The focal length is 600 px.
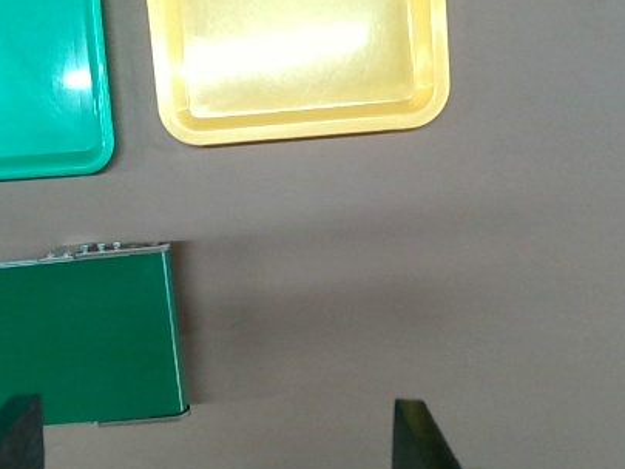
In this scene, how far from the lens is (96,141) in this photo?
55.5cm

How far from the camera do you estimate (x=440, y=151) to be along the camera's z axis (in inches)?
22.77

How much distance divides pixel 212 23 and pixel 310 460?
0.446m

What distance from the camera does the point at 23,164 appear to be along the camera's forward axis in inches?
21.28

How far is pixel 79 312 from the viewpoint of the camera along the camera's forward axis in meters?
0.516

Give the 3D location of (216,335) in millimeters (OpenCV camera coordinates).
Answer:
(-96, 100, 598)

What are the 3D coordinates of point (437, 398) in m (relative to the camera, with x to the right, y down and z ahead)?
(0.124, 0.164, 0.623)

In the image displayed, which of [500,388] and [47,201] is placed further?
[500,388]

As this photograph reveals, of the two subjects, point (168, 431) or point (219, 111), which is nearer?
point (219, 111)

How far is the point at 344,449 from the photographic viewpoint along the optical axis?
627 millimetres

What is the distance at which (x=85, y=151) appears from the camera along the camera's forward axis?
0.553m

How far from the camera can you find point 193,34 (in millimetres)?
544

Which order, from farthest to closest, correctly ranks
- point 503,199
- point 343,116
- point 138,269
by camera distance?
point 503,199 → point 343,116 → point 138,269

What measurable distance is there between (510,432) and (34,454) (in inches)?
22.75

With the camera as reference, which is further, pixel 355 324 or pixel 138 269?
pixel 355 324

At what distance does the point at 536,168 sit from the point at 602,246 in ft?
0.334

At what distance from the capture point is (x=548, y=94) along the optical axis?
1.887 feet

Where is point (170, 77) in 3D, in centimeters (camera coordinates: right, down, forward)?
(-13.1, -14.5, 53.6)

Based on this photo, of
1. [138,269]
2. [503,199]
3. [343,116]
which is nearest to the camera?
[138,269]

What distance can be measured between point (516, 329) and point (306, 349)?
0.685 feet

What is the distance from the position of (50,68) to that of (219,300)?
0.277m

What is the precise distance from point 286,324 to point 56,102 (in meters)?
0.311

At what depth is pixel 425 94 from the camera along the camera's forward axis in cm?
55.5
